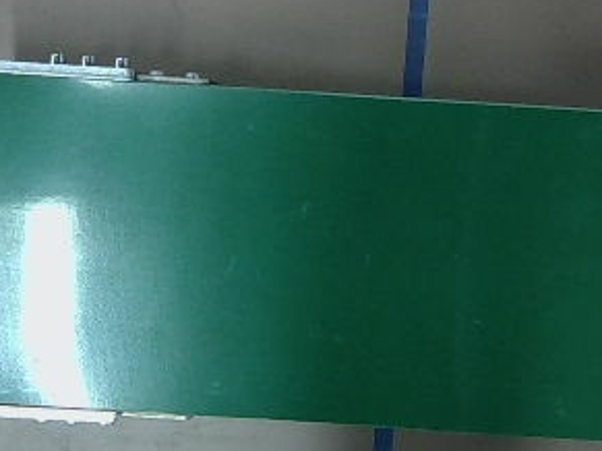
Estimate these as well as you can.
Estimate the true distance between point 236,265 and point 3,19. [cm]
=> 18.1
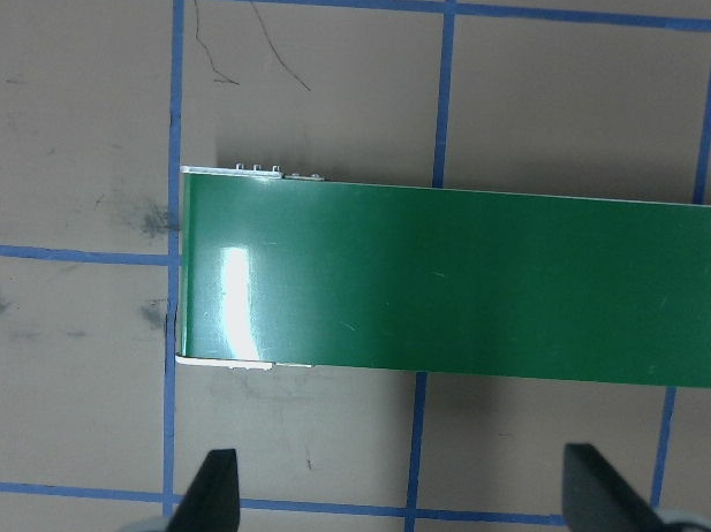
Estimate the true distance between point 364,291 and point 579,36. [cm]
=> 30.1
